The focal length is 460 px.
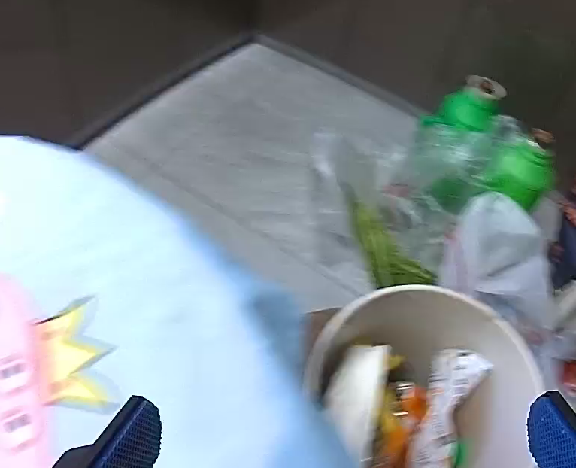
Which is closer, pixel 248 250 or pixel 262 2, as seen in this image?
pixel 248 250

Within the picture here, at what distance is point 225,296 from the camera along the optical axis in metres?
0.243

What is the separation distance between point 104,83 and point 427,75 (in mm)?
853

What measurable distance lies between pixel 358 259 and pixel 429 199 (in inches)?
8.42

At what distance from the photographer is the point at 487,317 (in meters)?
0.366

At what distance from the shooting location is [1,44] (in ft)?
2.332

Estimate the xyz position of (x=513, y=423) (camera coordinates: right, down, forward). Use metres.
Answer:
(0.194, 0.164, 0.344)

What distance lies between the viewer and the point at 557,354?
0.786 meters

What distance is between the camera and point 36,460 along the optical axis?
0.177 meters

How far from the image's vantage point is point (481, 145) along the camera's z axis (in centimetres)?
79.3

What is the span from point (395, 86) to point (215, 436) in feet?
4.133

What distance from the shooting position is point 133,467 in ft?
0.310

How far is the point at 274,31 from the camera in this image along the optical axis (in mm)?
1412

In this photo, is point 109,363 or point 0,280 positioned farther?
point 0,280

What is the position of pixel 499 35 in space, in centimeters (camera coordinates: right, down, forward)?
(50.9, -51.1, 99.4)

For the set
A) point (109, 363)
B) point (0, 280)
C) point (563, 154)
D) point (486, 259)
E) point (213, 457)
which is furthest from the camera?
point (563, 154)

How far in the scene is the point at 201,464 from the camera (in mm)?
187

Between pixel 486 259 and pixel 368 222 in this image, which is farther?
pixel 368 222

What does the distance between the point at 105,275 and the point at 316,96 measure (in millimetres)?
1183

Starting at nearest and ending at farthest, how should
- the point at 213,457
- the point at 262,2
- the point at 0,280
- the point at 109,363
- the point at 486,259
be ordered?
1. the point at 213,457
2. the point at 109,363
3. the point at 0,280
4. the point at 486,259
5. the point at 262,2

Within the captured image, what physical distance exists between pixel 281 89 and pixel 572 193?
33.98 inches

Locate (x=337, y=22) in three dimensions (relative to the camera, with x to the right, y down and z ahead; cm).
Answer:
(12.8, -62.5, 126.0)

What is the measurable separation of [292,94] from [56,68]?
685mm
